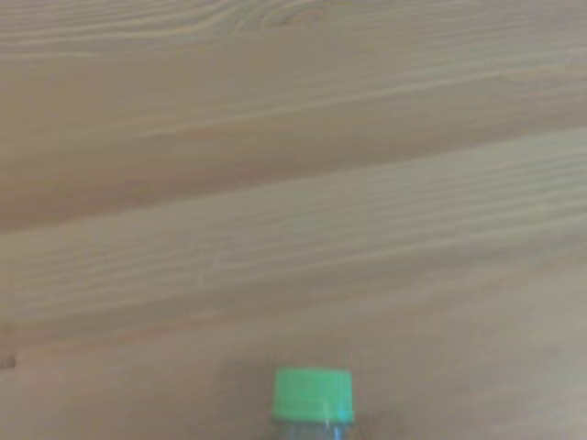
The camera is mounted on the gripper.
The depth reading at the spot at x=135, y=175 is 27.4cm.
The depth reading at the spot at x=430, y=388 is 24.9cm.
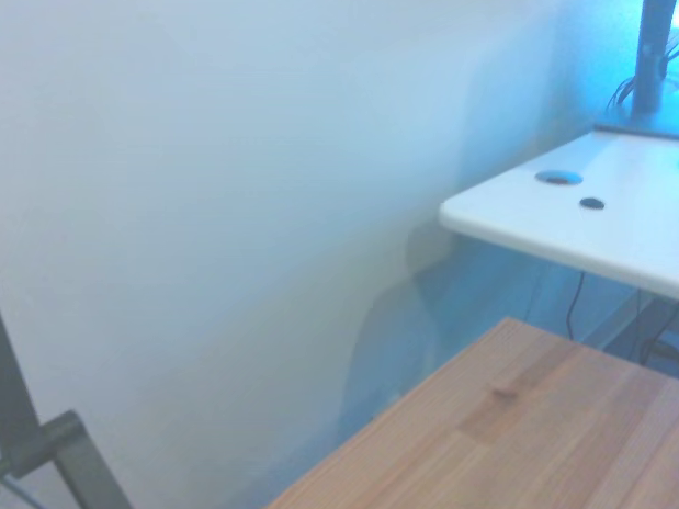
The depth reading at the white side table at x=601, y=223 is 84.8cm.
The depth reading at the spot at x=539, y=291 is 150.9cm.
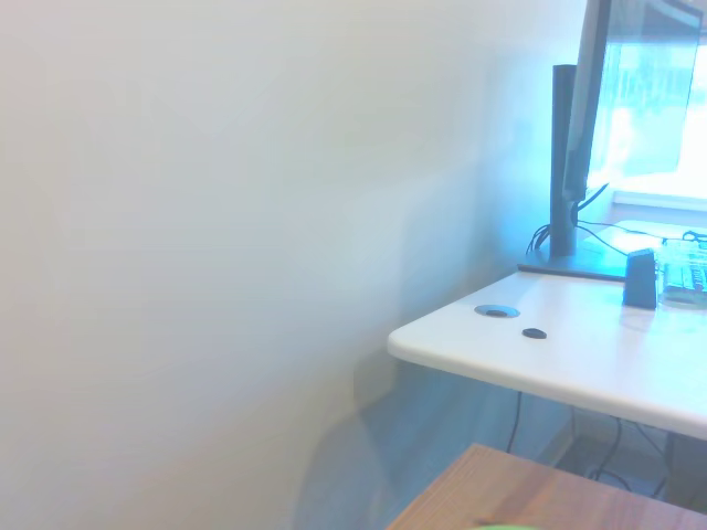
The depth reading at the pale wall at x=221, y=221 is 71.3cm.
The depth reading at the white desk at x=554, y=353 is 84.9cm.
